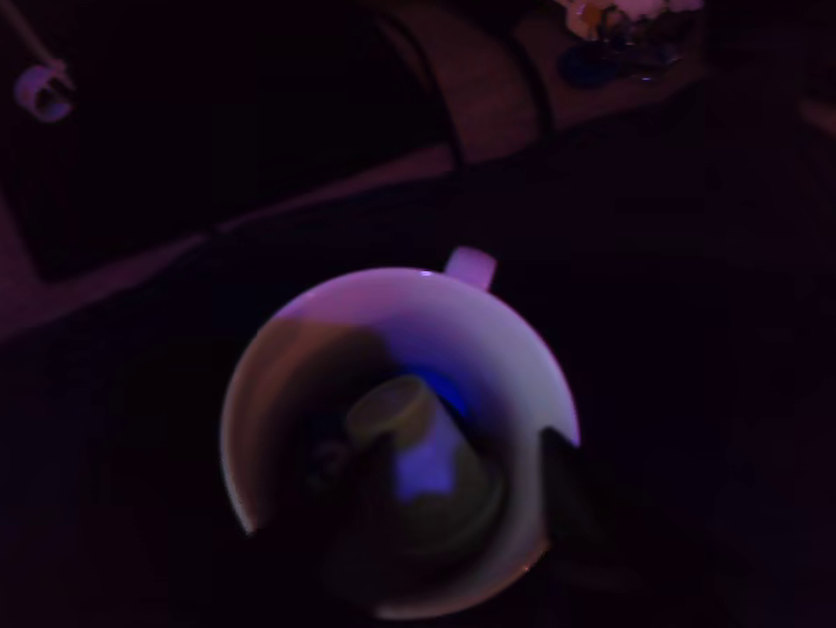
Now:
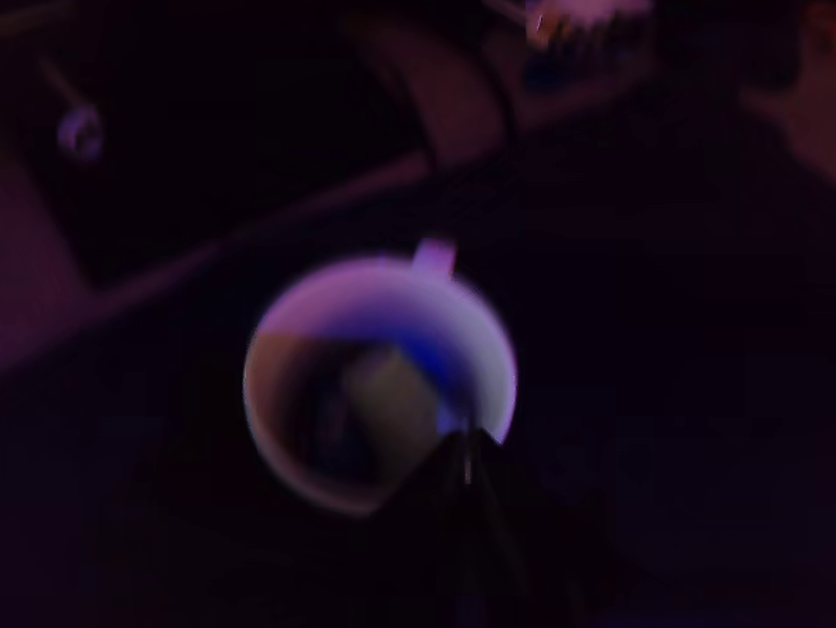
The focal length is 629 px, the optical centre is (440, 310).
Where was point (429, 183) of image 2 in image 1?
[455, 180]
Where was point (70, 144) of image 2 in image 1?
[29, 103]
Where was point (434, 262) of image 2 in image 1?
[471, 275]
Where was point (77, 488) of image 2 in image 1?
[6, 532]
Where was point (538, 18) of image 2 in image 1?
[581, 6]
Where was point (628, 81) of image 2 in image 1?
[676, 83]
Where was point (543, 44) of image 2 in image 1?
[584, 33]
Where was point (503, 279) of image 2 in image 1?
[538, 296]
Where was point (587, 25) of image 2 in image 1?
[633, 19]
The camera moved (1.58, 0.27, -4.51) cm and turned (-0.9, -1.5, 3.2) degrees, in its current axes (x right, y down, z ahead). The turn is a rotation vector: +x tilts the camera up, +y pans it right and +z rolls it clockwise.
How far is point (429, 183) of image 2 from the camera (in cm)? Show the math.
Same point in image 1: (455, 180)
Lens distortion: small
With the camera's turn undone = (455, 180) rotated by (0.9, 1.5, -3.2) degrees = (464, 168)
Parallax in x = 464 - 429 = 35 px
Pixels from centre = 464 - 440 = 24 px
Depth = (focal length · move right - pixels from centre · move ahead) / parallax = (629 · 1.58 - 24 · (-4.51)) / 35 = (993.82 - (-108.24)) / 35 = 1102.06 / 35 = 31.5 cm
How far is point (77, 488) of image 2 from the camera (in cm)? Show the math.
Same point in image 1: (6, 532)
Lens distortion: small
With the camera's turn undone = (6, 532) rotated by (0.9, 1.5, -3.2) degrees = (45, 540)
Parallax in y = 540 - 488 = 52 px
Pixels from centre = 540 - 310 = 230 px
Depth = (focal length · move down - pixels from centre · move ahead) / parallax = (629 · 0.27 - 230 · (-4.51)) / 52 = (169.83 - (-1037.3)) / 52 = 1207.13 / 52 = 23.2 cm
